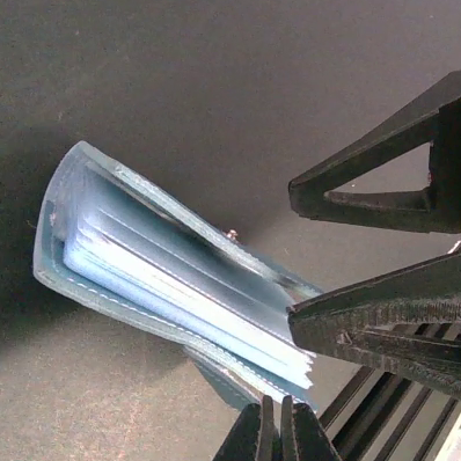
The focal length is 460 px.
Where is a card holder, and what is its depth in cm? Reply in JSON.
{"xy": [119, 247], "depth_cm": 11.8}
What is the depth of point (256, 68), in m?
0.234
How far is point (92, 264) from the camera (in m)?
0.114
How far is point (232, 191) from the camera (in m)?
0.217
